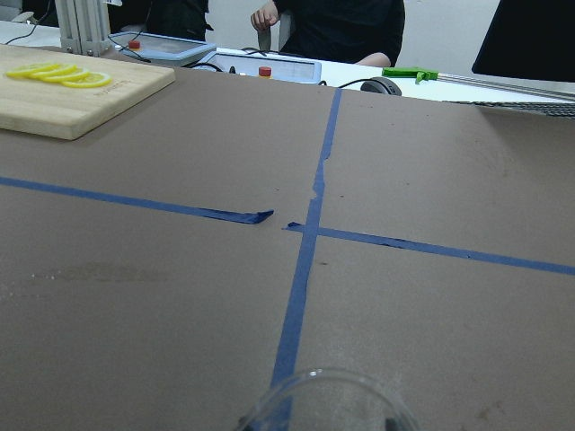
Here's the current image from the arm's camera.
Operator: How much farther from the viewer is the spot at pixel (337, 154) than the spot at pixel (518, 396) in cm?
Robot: 22.7 centimeters
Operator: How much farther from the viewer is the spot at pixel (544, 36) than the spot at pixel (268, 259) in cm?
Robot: 36.1 centimeters
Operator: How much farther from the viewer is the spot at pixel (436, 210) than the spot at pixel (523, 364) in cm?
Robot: 13.1 centimeters
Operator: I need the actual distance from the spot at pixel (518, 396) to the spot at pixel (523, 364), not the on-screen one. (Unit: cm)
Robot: 2.3 centimeters
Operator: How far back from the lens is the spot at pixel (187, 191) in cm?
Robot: 33.8 centimeters
